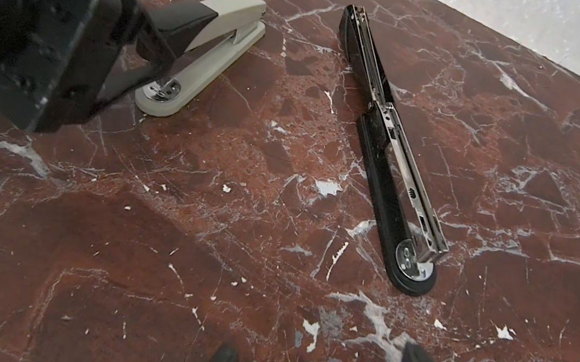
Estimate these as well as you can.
depth of the black stapler - 296 millimeters
the spot at pixel column 280, row 88 to the spot at pixel column 515, row 342 straight line - 264 millimeters
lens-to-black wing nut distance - not visible
Euclidean distance the spot at pixel column 166, row 325 to the spot at pixel column 324, row 297 - 96 millimeters
